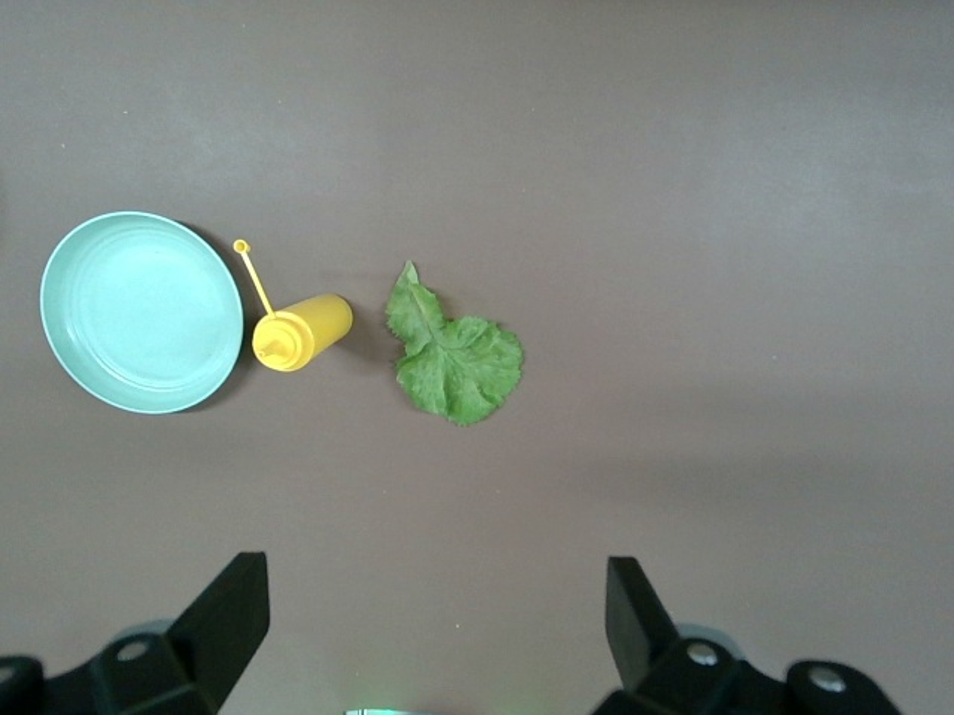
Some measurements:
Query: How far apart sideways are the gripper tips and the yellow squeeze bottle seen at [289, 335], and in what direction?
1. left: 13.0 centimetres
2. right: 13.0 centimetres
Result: 1
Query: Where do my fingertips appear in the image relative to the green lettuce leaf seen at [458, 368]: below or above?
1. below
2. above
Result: 1
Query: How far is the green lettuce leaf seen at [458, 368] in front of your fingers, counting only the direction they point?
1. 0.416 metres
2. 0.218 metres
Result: 1
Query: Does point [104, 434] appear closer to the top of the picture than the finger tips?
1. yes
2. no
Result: 1
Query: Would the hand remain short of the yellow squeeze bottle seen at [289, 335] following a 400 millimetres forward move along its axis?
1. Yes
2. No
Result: 2
